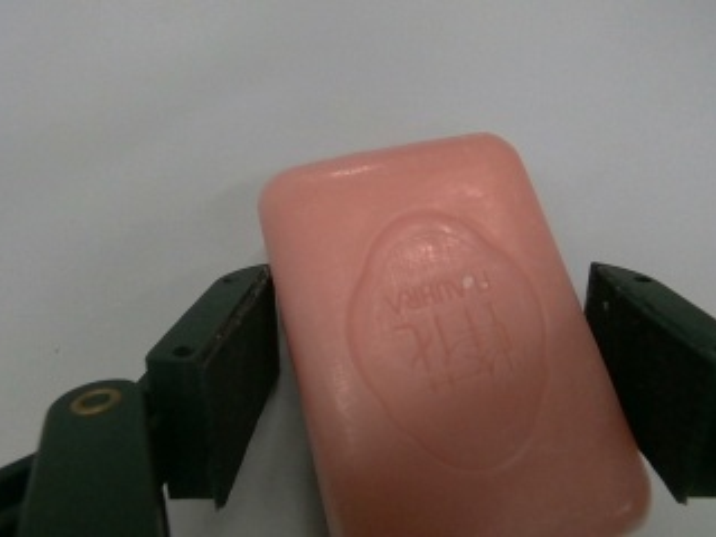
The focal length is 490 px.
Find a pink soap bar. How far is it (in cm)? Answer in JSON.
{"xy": [473, 441], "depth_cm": 6.8}
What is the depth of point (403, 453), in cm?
6.8
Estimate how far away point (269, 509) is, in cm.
9.6
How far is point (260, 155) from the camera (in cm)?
12.0
